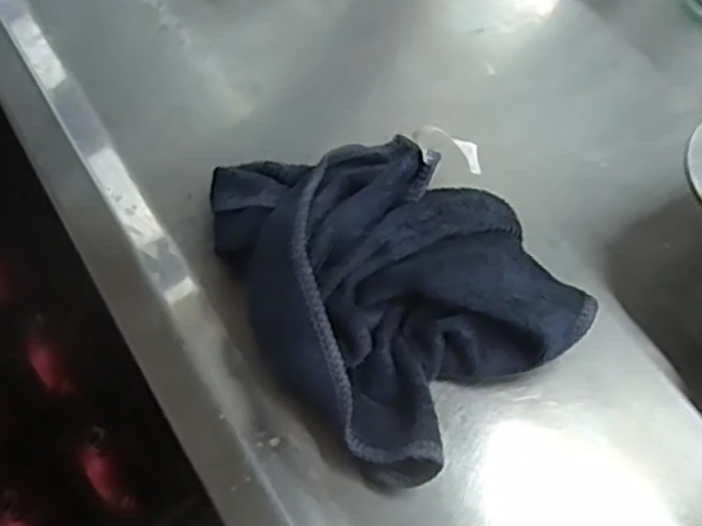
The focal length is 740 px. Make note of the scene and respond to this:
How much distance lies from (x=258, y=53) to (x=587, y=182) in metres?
0.314

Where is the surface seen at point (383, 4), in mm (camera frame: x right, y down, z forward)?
(28, -223, 639)

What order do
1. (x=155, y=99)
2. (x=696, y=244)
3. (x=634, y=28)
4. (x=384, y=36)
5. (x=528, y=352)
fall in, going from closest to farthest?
1. (x=528, y=352)
2. (x=696, y=244)
3. (x=634, y=28)
4. (x=155, y=99)
5. (x=384, y=36)

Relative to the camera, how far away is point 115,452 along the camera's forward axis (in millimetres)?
778

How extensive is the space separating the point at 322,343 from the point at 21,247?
26.74 inches

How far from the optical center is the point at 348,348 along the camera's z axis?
0.333 m

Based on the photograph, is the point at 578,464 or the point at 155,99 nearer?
the point at 578,464

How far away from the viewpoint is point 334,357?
0.323m

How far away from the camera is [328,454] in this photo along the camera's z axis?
0.337 metres

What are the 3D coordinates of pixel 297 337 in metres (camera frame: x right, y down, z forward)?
(-0.024, 0.032, 0.325)

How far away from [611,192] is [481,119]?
84 millimetres

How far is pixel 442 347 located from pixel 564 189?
0.437ft

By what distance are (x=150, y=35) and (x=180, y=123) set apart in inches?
3.46

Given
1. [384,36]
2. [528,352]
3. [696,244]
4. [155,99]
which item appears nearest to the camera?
[528,352]

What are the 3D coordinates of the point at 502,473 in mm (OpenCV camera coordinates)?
(68, 94, 333)

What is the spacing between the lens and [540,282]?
33.7 centimetres

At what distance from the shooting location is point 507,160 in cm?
42.0

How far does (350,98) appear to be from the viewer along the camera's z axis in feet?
2.270

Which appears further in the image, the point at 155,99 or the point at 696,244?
the point at 155,99

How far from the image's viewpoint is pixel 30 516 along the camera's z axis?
741 millimetres

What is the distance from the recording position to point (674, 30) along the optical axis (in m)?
0.482

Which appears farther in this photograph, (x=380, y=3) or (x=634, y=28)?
(x=380, y=3)

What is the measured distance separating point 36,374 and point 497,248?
0.654 m
